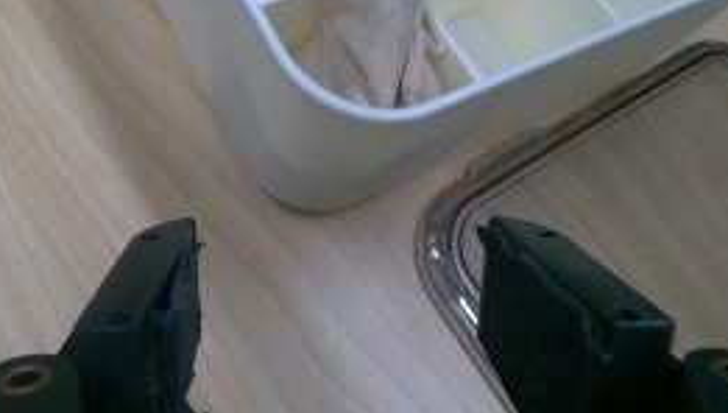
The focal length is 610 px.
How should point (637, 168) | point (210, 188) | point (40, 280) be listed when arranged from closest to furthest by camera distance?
point (40, 280) → point (210, 188) → point (637, 168)

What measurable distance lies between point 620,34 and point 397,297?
10.2cm

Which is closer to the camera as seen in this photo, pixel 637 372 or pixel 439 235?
pixel 637 372

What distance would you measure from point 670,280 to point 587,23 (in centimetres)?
10.1

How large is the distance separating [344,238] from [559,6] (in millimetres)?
116

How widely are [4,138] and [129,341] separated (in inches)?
6.13

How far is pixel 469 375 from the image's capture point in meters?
0.205

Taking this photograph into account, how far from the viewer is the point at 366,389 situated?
0.633ft

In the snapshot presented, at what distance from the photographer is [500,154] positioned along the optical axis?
0.239 meters

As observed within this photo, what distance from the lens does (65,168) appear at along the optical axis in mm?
189

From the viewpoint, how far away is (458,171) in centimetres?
23.4

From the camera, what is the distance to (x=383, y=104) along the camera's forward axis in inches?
6.75

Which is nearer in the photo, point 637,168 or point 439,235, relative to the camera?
point 439,235

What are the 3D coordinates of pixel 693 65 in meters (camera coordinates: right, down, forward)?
(0.144, -0.062, 0.287)

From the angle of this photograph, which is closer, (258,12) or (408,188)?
(258,12)

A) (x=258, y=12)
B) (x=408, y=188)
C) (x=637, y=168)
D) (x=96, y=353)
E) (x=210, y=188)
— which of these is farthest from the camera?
(x=637, y=168)

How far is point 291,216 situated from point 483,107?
0.246 ft

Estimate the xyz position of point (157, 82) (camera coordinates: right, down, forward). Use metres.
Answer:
(-0.074, -0.045, 0.211)

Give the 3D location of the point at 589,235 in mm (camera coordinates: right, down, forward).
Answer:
(84, 11, 241)

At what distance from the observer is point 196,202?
0.199 meters

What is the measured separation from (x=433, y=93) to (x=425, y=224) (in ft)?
0.174

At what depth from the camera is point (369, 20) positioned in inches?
6.57

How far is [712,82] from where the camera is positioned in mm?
291
